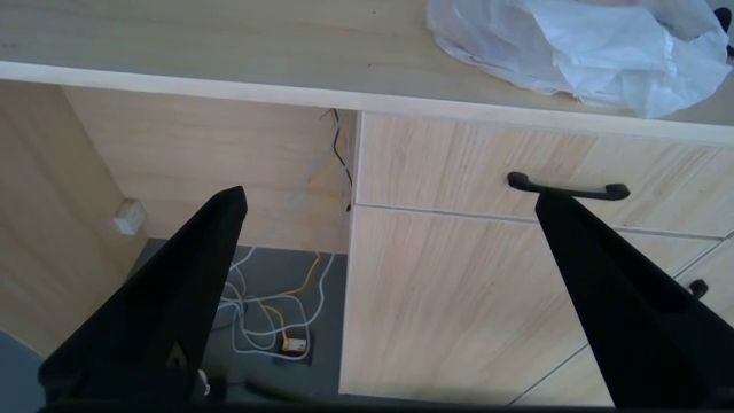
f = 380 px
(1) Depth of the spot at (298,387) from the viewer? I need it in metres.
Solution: Maybe 1.07 m.
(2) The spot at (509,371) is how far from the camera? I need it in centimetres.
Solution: 83 cm from the camera.
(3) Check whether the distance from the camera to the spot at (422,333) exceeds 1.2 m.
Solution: no
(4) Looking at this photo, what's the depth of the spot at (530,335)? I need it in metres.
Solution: I'd estimate 0.69 m.
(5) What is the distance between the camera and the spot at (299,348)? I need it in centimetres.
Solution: The camera is 112 cm from the spot at (299,348).
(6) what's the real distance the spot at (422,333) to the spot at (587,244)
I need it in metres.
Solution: ~0.64 m
